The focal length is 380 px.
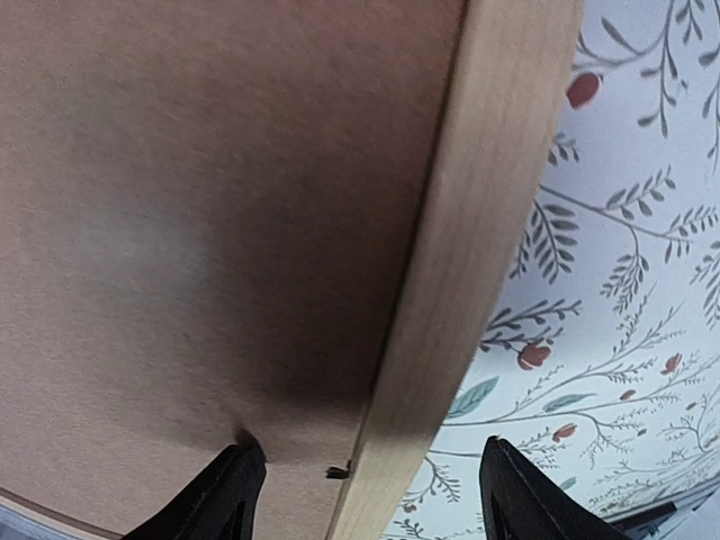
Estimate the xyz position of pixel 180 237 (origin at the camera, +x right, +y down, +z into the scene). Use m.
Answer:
(-0.034, -0.006, 0.065)

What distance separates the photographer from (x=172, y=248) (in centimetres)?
6.6

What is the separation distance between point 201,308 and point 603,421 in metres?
0.16

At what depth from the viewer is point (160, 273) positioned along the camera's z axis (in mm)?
68

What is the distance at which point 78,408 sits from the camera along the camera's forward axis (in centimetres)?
8.7

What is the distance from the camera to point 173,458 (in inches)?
3.81

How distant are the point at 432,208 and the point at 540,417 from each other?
0.11 meters

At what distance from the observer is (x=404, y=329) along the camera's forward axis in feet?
0.24

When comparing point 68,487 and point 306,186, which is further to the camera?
point 68,487

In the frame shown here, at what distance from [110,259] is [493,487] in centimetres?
10.3

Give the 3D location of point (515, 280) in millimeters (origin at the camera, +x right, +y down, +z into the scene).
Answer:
(42, 3, 98)

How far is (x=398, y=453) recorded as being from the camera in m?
0.09

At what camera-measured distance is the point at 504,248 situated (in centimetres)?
6.5

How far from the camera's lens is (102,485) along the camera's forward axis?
107 millimetres

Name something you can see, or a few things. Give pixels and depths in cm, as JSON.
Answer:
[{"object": "board", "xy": [203, 203], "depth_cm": 6.3}]

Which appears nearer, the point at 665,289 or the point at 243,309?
the point at 243,309

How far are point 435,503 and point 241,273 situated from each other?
148mm
